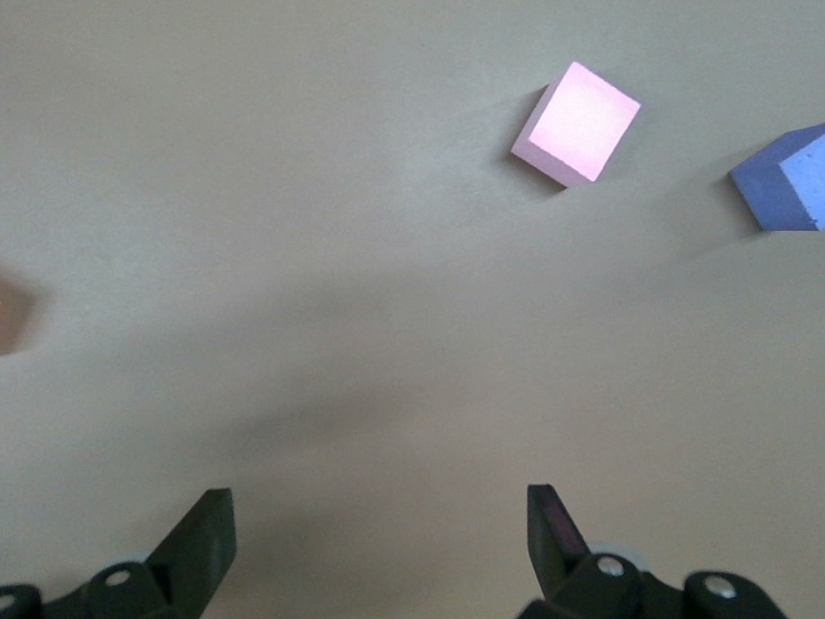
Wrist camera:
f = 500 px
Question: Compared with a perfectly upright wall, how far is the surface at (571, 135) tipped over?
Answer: 89°

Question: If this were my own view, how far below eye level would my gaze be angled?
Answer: 80°

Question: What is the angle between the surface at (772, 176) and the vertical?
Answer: 1°

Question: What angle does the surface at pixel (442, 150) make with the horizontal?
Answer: 0°

